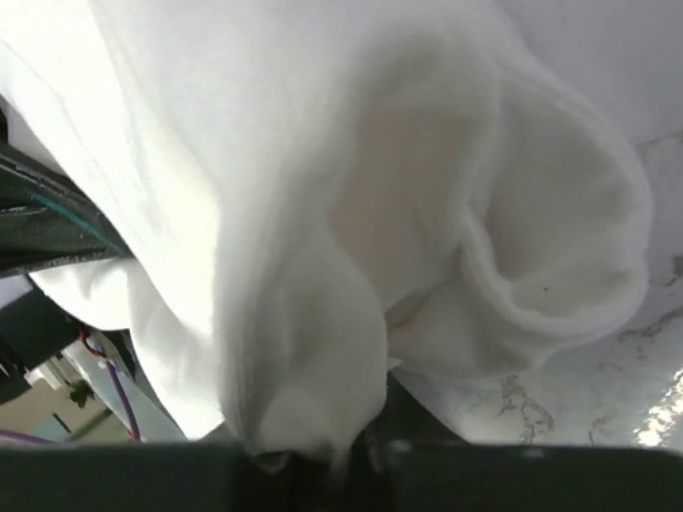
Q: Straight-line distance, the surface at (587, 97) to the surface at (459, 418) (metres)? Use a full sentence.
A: distance from the surface at (587, 97) to the surface at (459, 418) is roughly 0.092 metres
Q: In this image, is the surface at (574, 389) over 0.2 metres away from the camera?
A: no
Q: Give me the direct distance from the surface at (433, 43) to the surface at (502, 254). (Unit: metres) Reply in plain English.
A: Straight-line distance, the surface at (433, 43) to the surface at (502, 254): 0.035 metres.
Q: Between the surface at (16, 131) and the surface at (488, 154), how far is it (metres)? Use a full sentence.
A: The vector from the surface at (488, 154) to the surface at (16, 131) has a length of 0.191 metres.
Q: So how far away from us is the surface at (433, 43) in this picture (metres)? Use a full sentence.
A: Measured from the camera, the surface at (433, 43) is 0.071 metres away.
